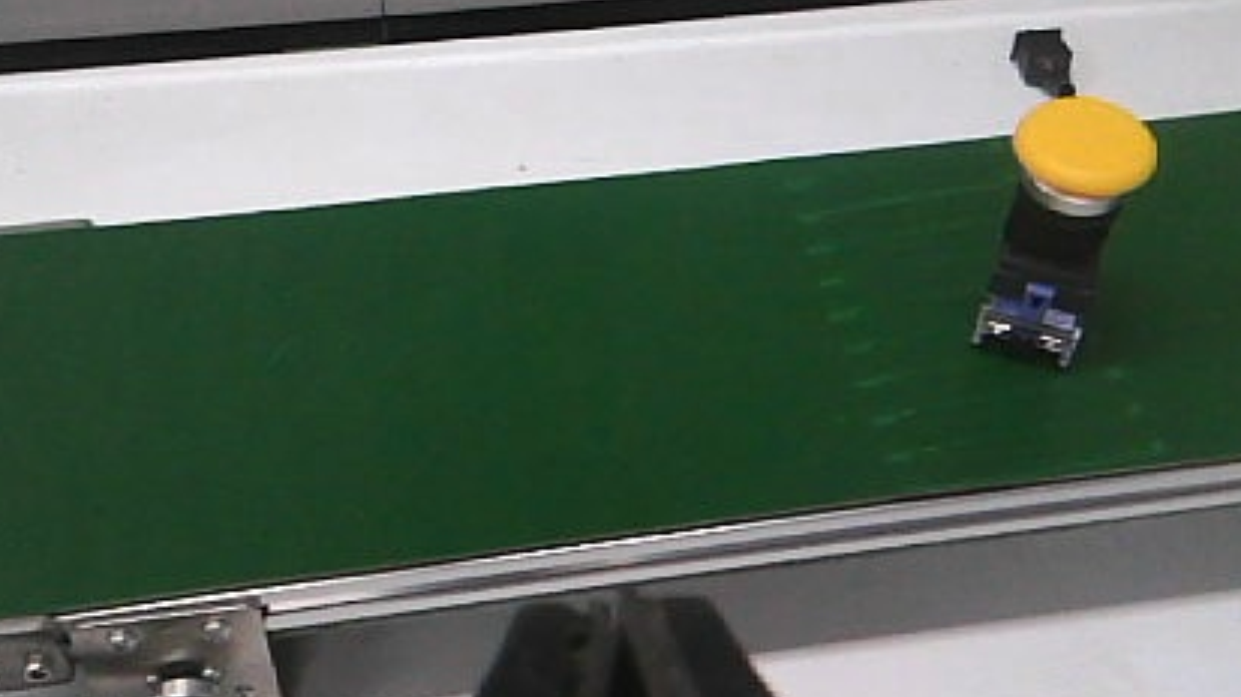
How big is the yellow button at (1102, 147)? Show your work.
Real size ≈ 3.7 cm
Edge pixels: (1014, 147), (1155, 147)
Size in pixels = 1155 - 1014 = 141 px
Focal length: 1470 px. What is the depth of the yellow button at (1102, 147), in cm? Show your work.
Depth = focal length · real size / size in pixels = 1470 · 3.7 / 141 = 38.6 cm
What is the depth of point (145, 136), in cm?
61.6
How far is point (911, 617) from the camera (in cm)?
46.4
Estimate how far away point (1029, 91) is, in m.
0.643
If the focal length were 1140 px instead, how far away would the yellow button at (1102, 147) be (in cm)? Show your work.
Depth = focal length · real size / size in pixels = 1140 · 3.7 / 141 = 29.9 cm
